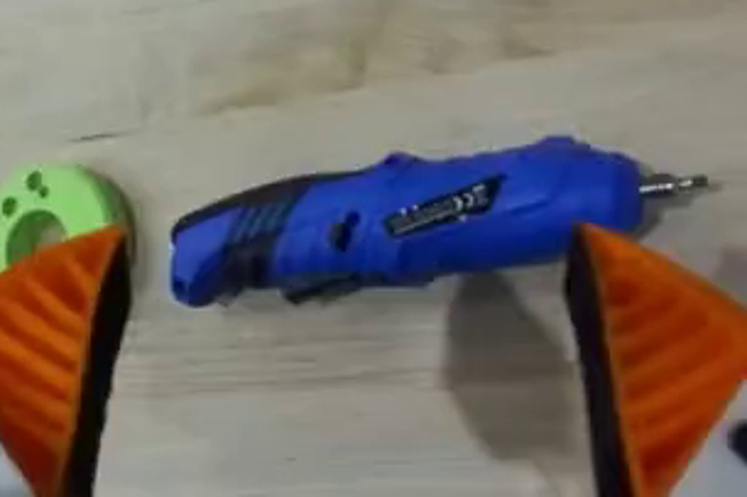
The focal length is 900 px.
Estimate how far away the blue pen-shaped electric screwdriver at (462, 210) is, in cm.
37.4
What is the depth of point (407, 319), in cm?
38.8
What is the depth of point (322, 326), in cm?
40.2
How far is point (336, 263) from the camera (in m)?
0.37
